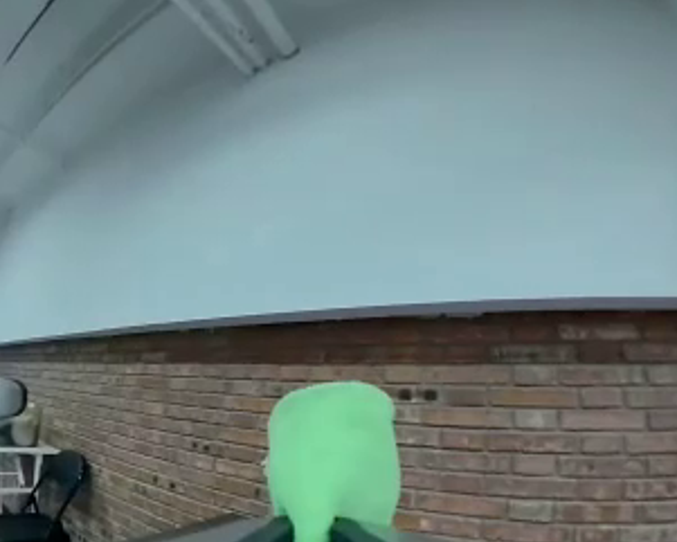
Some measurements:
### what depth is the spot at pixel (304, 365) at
About 1.055 meters.

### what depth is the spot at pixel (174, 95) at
About 2.008 meters.

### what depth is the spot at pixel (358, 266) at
About 0.977 meters.

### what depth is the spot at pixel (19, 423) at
About 1.298 meters.

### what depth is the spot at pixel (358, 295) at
About 0.936 meters.

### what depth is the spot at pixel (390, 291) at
About 0.908 meters.

